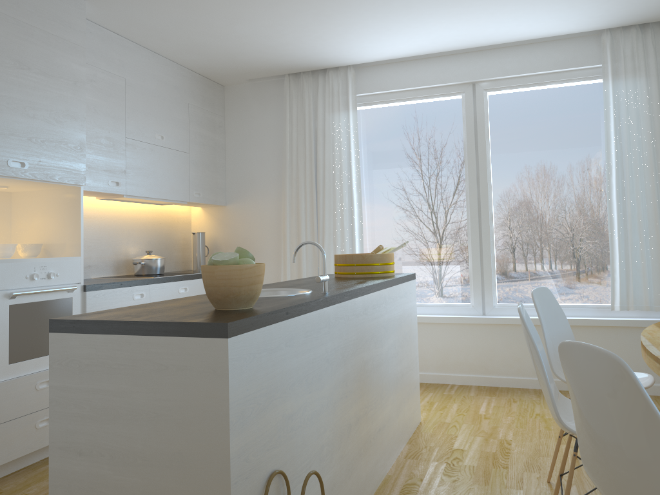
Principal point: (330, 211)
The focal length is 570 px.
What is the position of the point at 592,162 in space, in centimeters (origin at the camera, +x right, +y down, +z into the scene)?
(204, -38, 442)

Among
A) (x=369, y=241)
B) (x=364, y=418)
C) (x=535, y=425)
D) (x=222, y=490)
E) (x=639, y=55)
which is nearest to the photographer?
(x=222, y=490)

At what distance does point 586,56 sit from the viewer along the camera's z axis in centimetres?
439

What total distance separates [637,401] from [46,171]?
3.06 metres

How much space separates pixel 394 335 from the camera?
10.3 ft

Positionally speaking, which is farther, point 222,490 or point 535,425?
point 535,425

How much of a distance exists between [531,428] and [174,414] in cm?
267

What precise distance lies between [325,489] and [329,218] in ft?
9.95

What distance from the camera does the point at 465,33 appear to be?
4269 millimetres

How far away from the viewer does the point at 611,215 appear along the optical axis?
425cm

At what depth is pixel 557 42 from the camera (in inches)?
176

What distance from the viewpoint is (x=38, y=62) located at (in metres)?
3.17

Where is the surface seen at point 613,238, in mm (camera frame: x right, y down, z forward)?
(2103, 197, 4225)

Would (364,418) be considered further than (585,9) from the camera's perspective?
No

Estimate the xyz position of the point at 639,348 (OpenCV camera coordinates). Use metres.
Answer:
(2.26, 1.00, 4.17)

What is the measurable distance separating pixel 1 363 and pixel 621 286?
398 centimetres

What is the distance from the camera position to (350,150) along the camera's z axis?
4.93 m

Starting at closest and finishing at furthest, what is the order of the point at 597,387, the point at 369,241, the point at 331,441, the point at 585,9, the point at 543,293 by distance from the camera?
the point at 597,387 < the point at 331,441 < the point at 543,293 < the point at 585,9 < the point at 369,241

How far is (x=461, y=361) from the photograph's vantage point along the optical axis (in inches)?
181

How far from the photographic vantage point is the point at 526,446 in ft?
10.4

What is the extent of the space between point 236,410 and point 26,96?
2408mm

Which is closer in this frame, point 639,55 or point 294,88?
point 639,55

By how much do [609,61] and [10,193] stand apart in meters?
4.30
